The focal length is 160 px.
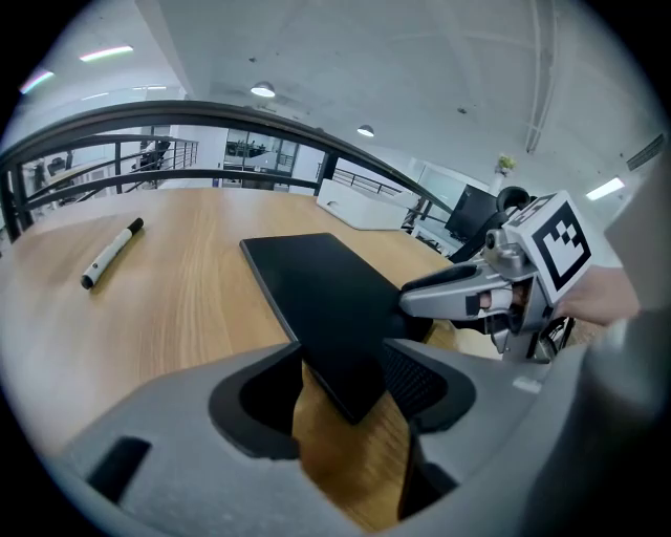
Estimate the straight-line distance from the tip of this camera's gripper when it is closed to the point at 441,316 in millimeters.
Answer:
91

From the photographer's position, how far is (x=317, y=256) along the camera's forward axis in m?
0.163

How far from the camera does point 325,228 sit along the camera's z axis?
343 millimetres

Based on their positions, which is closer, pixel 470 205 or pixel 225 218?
pixel 225 218

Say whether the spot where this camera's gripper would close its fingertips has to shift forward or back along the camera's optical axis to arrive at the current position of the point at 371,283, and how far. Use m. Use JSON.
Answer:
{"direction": "forward", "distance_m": 0.045}

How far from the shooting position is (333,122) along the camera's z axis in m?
4.812

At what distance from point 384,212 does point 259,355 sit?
1.466 feet

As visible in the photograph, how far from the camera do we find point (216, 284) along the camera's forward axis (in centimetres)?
13.2

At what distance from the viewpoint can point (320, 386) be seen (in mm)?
90

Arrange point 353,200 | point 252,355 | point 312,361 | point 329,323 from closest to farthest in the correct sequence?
point 252,355 → point 312,361 → point 329,323 → point 353,200

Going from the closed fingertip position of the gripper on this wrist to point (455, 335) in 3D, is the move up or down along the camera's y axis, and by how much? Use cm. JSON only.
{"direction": "down", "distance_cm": 4.3}

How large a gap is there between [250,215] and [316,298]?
0.254 meters

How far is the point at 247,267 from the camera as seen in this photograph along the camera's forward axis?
5.91 inches

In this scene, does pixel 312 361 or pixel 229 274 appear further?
pixel 229 274

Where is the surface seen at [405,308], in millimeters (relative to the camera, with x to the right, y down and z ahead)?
(60, 41, 140)

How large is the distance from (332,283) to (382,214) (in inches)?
13.88

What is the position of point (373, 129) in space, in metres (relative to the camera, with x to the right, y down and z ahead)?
(1.086, -4.506, 4.241)

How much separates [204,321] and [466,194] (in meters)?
1.773

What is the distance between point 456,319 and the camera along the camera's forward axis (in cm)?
12.4

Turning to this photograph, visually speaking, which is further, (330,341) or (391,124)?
(391,124)

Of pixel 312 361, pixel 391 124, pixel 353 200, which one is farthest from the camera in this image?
pixel 391 124

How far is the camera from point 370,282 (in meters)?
0.156

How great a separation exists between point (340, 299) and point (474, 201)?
5.354 feet

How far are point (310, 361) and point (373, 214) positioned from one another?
383 millimetres

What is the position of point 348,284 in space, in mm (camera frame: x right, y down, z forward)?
(7, 18, 147)

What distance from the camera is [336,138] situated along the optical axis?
0.594 m

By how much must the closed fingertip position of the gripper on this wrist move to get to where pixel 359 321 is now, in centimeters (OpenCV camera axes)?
(0.7, -0.8, 1.3)
